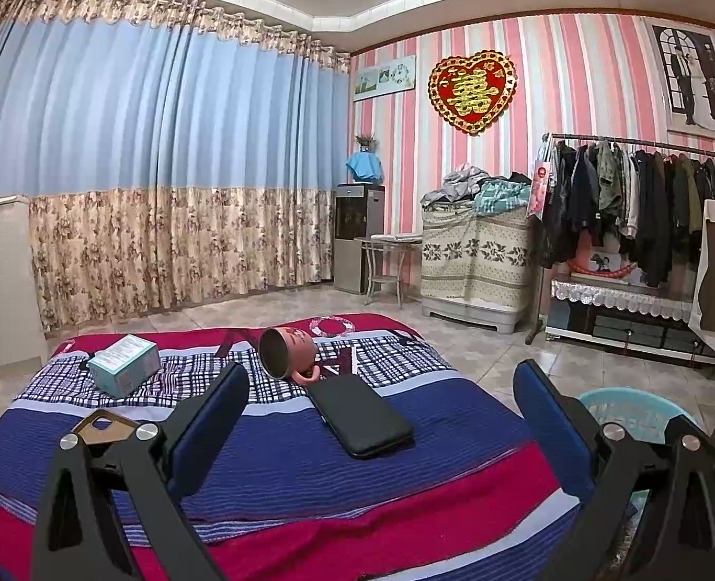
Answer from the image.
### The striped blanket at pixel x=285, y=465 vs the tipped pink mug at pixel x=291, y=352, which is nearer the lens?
the striped blanket

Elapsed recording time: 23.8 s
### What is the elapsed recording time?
23.8 seconds

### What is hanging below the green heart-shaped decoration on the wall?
The heart-shaped decoration is red and gold, not green, and nothing is hanging directly below it.

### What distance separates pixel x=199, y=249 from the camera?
around 236.0 cm

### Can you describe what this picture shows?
It shows a room seen over a bed with a few small items on it, with long curtains, a wall decoration and a rack of clothes in the background, and gripper jaws in the foreground.

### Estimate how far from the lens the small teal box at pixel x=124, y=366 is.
around 36.5 cm

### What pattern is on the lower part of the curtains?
The lower part of the curtains has a floral pattern on a beige background.

